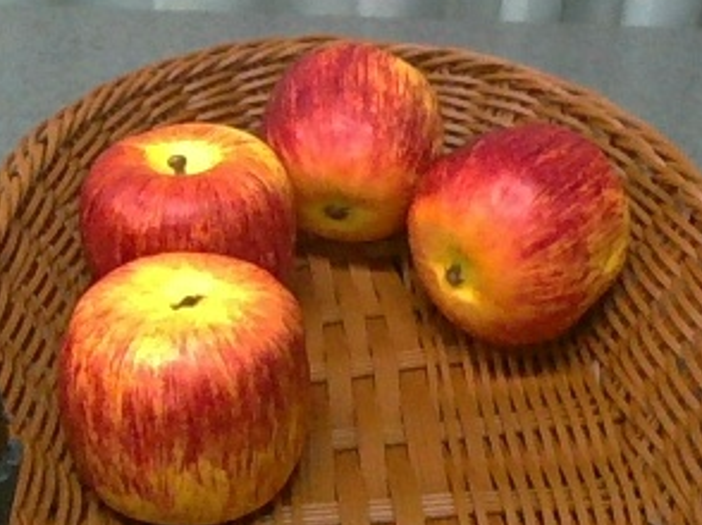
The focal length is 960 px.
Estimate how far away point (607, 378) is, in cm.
31.2
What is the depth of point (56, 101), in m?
0.522
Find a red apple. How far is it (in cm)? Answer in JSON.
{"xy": [354, 115], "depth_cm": 34.2}
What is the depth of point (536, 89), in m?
0.391
